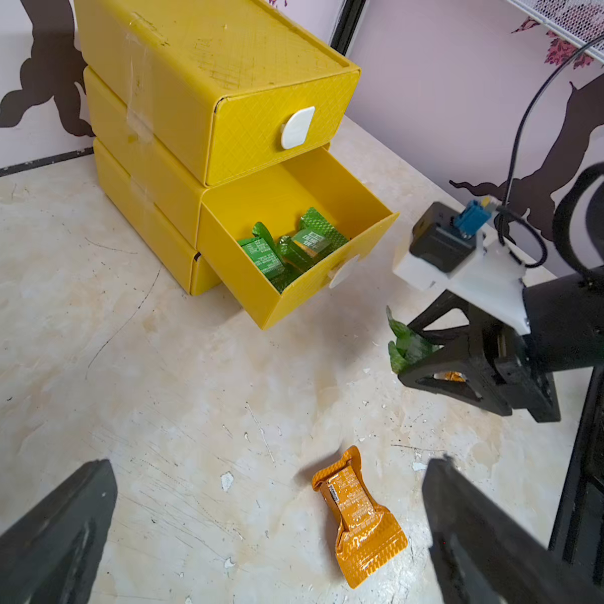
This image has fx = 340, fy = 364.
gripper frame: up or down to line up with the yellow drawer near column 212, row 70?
In gripper coordinates, the vertical direction toward the yellow drawer near column 212, row 70 is up.
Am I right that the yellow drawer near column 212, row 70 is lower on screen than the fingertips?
No.
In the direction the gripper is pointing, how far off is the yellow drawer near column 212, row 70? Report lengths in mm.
The gripper's remaining advance to be level with the yellow drawer near column 212, row 70 is 232mm.
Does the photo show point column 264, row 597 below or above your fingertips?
Point column 264, row 597 appears below the fingertips in the photo.
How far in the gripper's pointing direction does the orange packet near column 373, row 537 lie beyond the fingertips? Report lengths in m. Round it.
In the pointing direction, the distance still to close between the jaws and the orange packet near column 373, row 537 is 0.11m.
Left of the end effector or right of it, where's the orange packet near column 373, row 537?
For alignment with the orange packet near column 373, row 537, the direction of travel is right.
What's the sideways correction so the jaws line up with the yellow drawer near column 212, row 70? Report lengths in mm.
The left/right displacement of the yellow drawer near column 212, row 70 relative to the tool tip is 36mm to the left.
